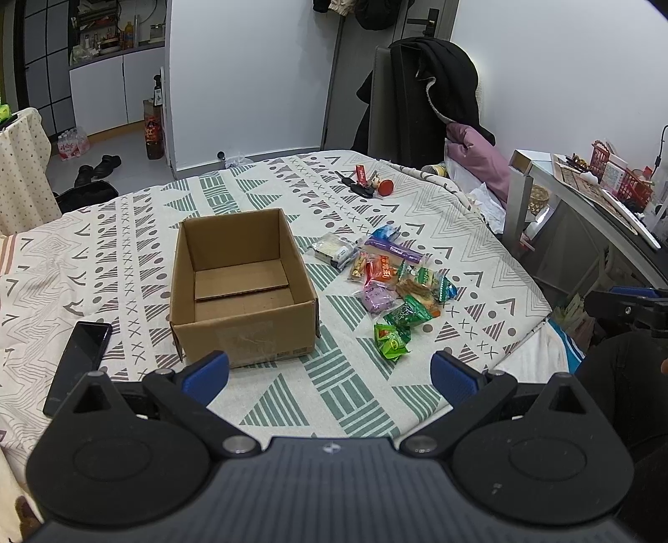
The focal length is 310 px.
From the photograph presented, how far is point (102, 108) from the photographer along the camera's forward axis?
1.795 meters

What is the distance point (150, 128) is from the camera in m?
1.583

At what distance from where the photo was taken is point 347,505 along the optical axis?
4.2cm

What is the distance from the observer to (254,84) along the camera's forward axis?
1407 mm

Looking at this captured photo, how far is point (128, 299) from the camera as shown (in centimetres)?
41.9

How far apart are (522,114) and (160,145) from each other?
1.987 m

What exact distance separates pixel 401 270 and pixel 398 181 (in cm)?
35.5

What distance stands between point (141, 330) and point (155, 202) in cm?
36.2

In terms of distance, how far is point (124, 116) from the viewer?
6.473ft

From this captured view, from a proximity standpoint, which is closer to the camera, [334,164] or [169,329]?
[169,329]

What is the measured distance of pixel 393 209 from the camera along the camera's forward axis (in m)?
0.682

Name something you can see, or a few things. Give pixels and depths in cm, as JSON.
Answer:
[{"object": "phone", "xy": [77, 363], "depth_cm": 31.8}, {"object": "box", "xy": [242, 287], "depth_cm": 45.8}, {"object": "patterned bedspread", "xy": [125, 233], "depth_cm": 54.0}]

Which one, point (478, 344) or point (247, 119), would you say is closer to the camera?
point (478, 344)

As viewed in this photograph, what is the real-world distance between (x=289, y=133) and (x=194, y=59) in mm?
753

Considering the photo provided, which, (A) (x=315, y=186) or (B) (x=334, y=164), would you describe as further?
(B) (x=334, y=164)

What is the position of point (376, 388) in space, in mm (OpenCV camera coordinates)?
(59, 138, 372)

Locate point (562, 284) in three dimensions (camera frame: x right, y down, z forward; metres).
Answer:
(0.813, 0.020, 0.861)

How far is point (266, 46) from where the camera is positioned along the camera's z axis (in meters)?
1.272
